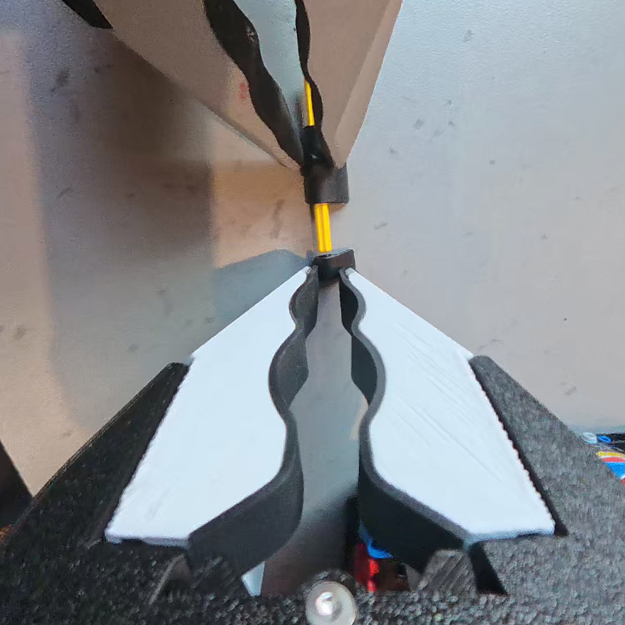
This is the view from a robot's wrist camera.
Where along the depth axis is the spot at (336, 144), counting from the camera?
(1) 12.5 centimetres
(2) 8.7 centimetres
(1) 12.5 centimetres
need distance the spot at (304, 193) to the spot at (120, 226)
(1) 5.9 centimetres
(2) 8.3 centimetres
(1) 5.9 centimetres
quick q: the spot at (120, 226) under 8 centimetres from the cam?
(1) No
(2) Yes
(1) No
